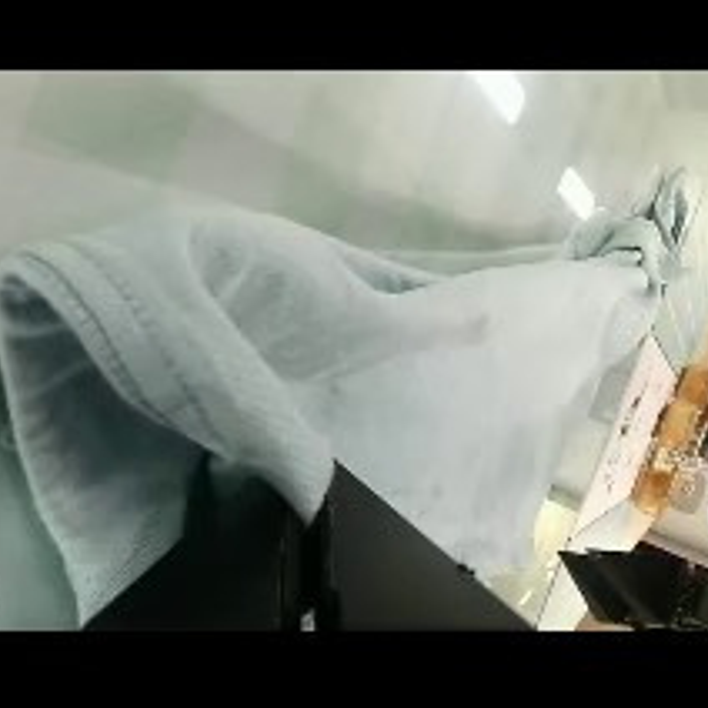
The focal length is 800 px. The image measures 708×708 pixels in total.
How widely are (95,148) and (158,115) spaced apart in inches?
0.70

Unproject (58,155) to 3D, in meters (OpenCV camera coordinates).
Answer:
(-0.055, -0.037, 0.148)

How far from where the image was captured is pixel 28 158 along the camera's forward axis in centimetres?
14.3

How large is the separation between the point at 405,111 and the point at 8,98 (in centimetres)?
14.3

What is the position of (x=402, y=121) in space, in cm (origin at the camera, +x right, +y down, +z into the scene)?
(1.5, -7.3, 25.4)

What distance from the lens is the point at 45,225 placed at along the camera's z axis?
150 mm

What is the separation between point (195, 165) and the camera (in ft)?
0.593

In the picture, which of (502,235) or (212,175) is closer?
(212,175)

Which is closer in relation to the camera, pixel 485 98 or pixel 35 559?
pixel 35 559

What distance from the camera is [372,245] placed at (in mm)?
264

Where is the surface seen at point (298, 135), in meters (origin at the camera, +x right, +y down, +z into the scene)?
(-0.014, -0.057, 0.210)

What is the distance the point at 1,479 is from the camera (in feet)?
0.515

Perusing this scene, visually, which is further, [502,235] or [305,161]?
[502,235]

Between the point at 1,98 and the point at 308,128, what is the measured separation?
0.093 metres

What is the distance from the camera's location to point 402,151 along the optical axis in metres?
0.260

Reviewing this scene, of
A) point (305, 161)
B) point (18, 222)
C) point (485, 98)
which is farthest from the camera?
point (485, 98)

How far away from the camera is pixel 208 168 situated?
185 mm

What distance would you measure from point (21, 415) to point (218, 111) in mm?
81

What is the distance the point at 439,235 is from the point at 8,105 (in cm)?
19.5

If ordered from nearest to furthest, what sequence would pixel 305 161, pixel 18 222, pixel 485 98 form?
pixel 18 222 → pixel 305 161 → pixel 485 98

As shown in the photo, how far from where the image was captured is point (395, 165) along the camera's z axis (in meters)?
0.259

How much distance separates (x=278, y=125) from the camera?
0.201 meters
